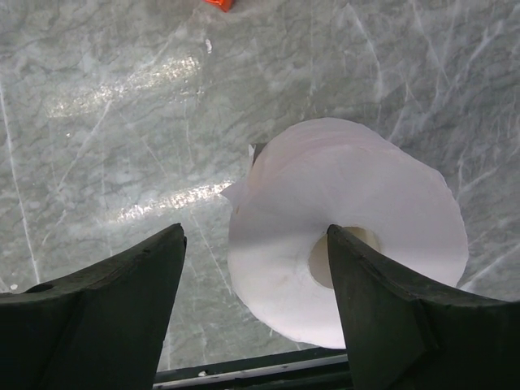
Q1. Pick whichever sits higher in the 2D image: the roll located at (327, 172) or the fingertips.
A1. the roll located at (327, 172)

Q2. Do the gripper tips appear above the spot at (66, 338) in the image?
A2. yes

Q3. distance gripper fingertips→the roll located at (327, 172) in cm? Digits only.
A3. 4.4

